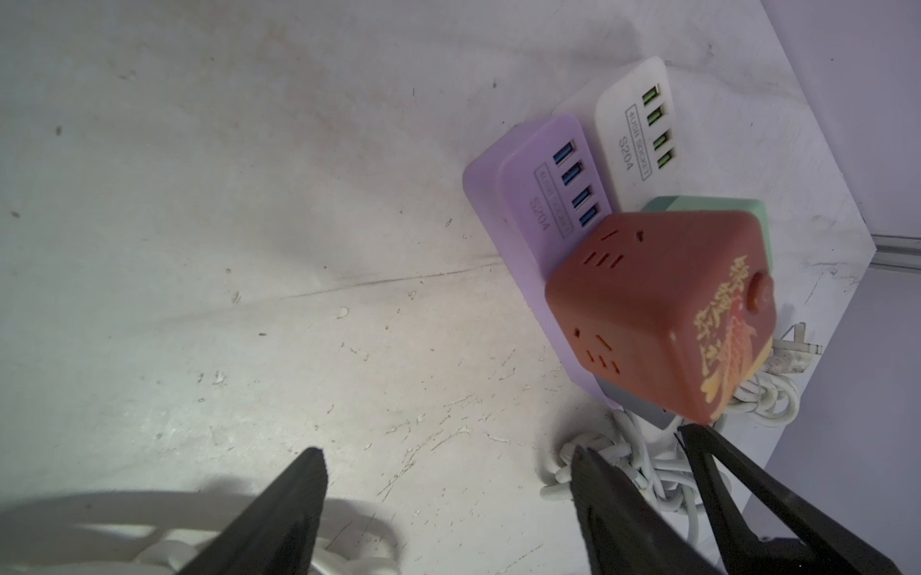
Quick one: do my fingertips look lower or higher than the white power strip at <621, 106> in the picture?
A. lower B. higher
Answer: A
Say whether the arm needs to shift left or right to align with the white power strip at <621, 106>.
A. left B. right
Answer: B
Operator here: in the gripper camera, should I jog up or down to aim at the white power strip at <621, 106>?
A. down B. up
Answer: B
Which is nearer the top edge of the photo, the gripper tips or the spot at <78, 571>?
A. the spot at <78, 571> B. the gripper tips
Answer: B
